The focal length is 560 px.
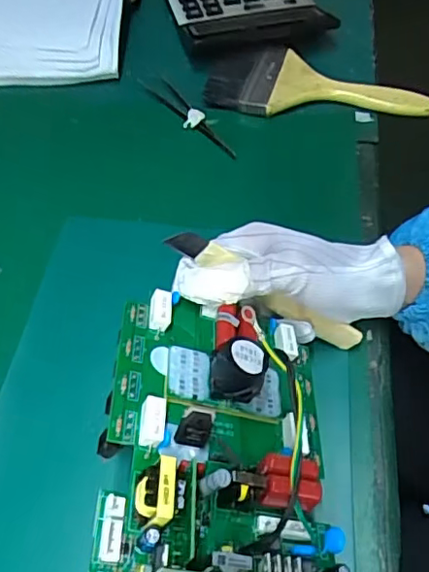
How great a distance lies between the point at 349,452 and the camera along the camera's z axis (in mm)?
329

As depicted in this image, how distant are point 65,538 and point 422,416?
287 millimetres

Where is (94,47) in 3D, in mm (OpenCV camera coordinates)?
(-112, -223, 525)

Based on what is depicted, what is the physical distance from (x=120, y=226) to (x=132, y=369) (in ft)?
0.558

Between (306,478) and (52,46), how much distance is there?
0.457 m

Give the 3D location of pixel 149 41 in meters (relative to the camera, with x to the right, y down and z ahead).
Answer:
(-0.065, -0.247, 0.567)

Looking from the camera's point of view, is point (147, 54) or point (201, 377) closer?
point (201, 377)

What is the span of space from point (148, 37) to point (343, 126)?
0.217m

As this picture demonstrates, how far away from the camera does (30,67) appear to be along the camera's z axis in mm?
535

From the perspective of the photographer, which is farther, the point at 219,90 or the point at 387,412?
the point at 219,90

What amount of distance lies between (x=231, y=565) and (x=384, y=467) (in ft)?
0.464

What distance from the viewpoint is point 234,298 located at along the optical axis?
31.8 cm

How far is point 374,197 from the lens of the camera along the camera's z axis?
47.6cm

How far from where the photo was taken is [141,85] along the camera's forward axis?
1.720 ft

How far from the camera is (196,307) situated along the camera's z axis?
32.4 centimetres

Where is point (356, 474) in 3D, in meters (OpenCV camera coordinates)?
(0.082, 0.109, 0.324)

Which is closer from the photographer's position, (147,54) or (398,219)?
(147,54)

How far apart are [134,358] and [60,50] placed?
36.7 cm

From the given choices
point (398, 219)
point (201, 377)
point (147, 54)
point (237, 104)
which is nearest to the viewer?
point (201, 377)

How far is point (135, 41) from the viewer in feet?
1.852

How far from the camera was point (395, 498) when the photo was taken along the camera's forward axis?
32.3 cm

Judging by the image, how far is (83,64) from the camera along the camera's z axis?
1.737ft

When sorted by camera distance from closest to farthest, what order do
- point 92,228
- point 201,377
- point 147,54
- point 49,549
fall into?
point 201,377 → point 49,549 → point 92,228 → point 147,54
